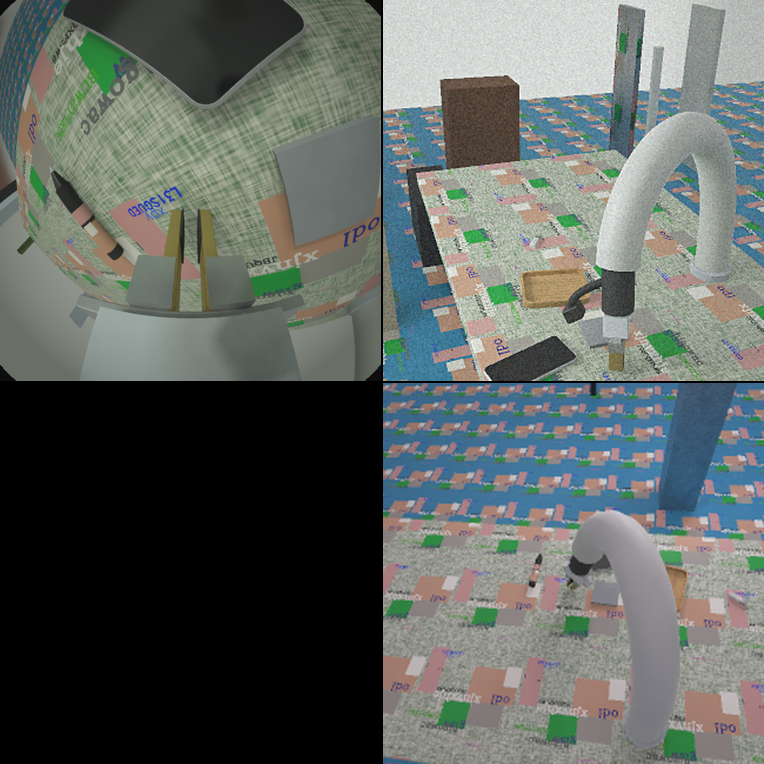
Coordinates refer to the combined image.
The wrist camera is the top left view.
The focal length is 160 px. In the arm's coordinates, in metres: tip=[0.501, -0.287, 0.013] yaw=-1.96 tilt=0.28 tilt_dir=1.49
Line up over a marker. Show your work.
Marker: pixel (85, 217)
Going straight down, the gripper lands at: (193, 217)
Gap right in the image ≈ -0.105 m
Gap up in the image ≈ -0.019 m
Image right, in the arm's axes = (cos(yaw), sin(yaw)) = (cos(-1.96), sin(-1.96)) = (-0.379, -0.925)
Image up, in the arm's axes = (-sin(yaw), cos(yaw)) = (0.925, -0.379)
Move = gap right · image right + gap up · image up = -0.105 · (-0.379, -0.925) + (-0.019) · (0.925, -0.379) = (0.022, 0.104) m
Target = tip + move = (0.501, -0.287) + (0.022, 0.104) = (0.523, -0.183) m
Length of the move = √(0.022² + 0.104²) = 0.106 m
Already lined up (within 0.02 m)? 0.106 ≥ 0.02, so no
